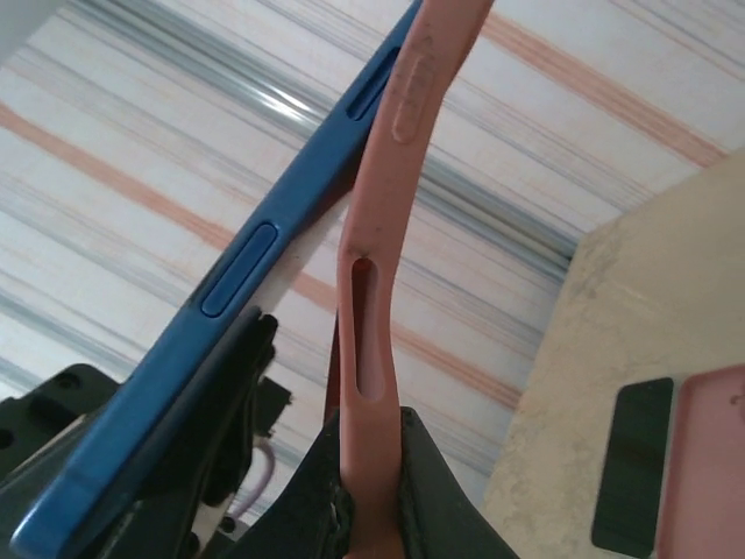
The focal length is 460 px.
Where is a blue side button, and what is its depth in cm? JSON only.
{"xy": [260, 241], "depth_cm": 8.0}
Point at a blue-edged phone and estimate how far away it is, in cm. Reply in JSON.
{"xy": [99, 480], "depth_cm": 7.4}
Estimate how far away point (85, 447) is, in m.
0.074
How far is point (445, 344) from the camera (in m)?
0.716
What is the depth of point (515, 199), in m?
0.733
